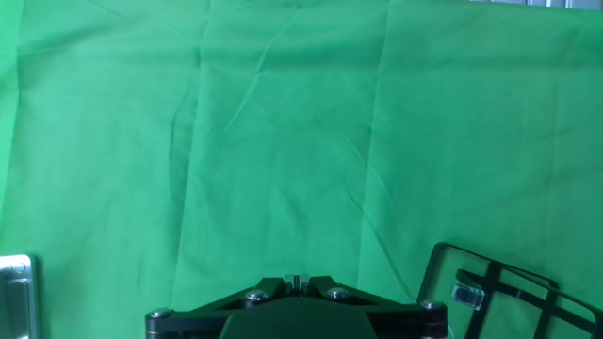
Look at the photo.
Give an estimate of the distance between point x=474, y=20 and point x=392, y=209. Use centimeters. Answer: They're about 20.2 cm apart.
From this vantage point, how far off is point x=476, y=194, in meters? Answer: Estimated at 0.418 m.
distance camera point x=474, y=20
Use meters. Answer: 0.418 m from the camera.
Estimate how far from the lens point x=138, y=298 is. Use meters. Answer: It's 0.416 m away.
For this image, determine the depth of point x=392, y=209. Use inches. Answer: 16.5 in, roughly.
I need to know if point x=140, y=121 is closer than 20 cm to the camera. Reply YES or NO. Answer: NO
